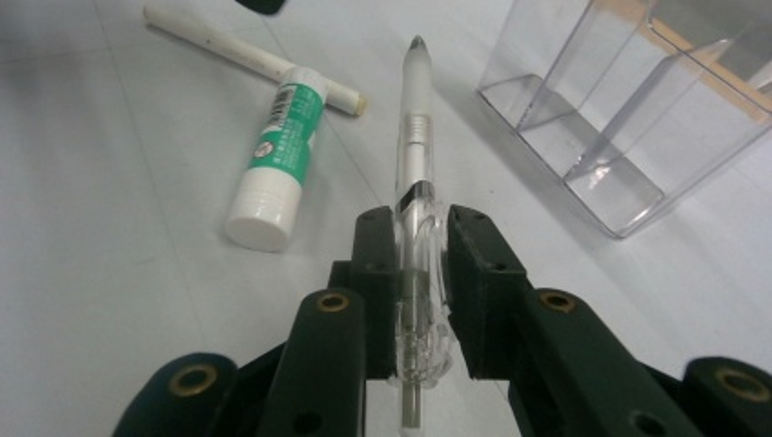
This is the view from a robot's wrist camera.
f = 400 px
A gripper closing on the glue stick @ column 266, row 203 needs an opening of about 0.02 m.
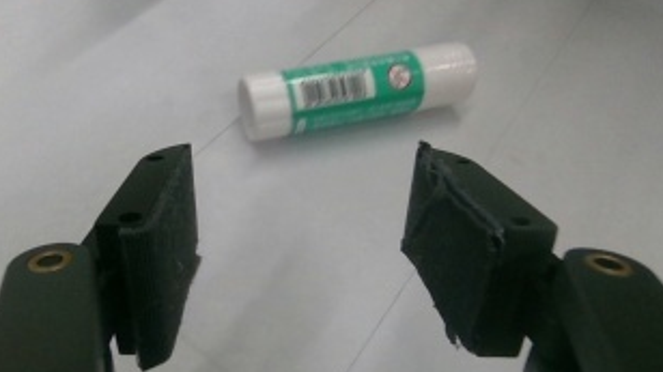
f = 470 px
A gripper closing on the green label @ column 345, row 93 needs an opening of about 0.02 m.
